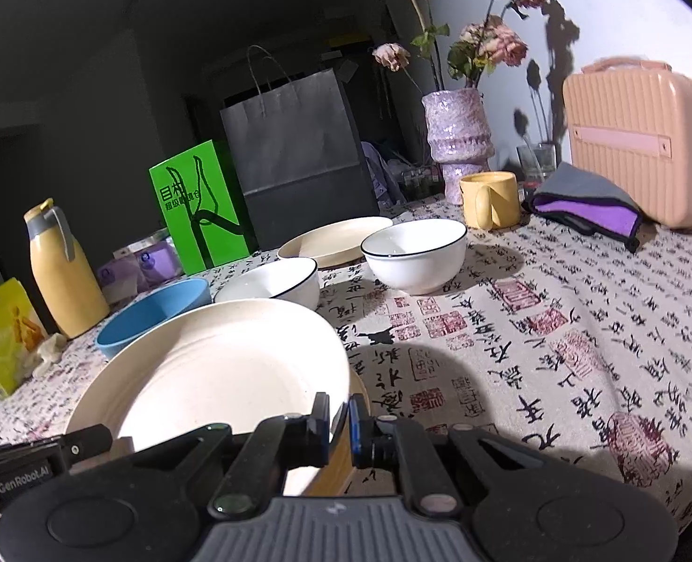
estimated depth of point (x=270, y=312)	21.9 cm
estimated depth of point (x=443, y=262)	32.7 cm
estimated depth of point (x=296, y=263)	39.0 cm
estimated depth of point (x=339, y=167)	64.5 cm
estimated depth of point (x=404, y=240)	41.7 cm
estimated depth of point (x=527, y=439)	16.6 cm
